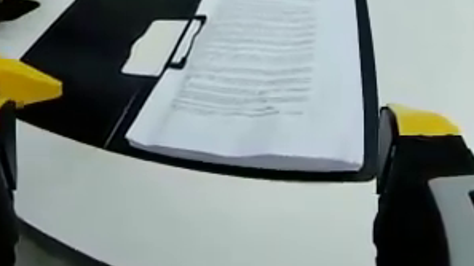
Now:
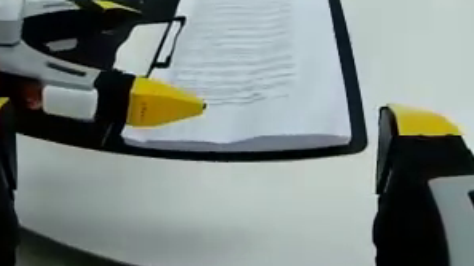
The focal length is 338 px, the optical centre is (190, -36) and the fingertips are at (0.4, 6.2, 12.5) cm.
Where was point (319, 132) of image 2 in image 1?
[330, 156]
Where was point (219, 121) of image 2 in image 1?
[228, 133]
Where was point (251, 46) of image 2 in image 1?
[269, 54]
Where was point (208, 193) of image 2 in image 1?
[211, 207]
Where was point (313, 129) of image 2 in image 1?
[325, 152]
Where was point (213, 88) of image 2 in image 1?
[225, 96]
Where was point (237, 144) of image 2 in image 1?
[244, 158]
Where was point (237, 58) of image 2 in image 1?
[253, 65]
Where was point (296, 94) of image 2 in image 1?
[310, 111]
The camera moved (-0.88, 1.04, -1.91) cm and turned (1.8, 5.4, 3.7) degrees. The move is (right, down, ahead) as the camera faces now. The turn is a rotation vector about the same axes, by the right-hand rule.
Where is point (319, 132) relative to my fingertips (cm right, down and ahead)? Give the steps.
Same point in image 1: (330, 156)
Lens distortion: too large to triangulate
Depth by eye ≈ 24.3 cm
Right of the camera ≈ 10.8 cm
Down from the camera ≈ 14.1 cm
From the fingertips = (right, down, depth) - fingertips = (10.8, 14.1, 24.3) - (0.4, 6.2, 12.5) = (10.4, 7.9, 11.8) cm
Between the fingers? no
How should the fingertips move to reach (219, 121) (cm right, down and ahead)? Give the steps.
Same point in image 1: (228, 133)
Lens distortion: too large to triangulate
Depth by eye ≈ 28.8 cm
Right of the camera ≈ 2.7 cm
Down from the camera ≈ 14.6 cm
From the fingertips = (right, down, depth) - fingertips = (2.7, 14.6, 28.8) - (0.4, 6.2, 12.5) = (2.3, 8.4, 16.3) cm
Between the fingers? no
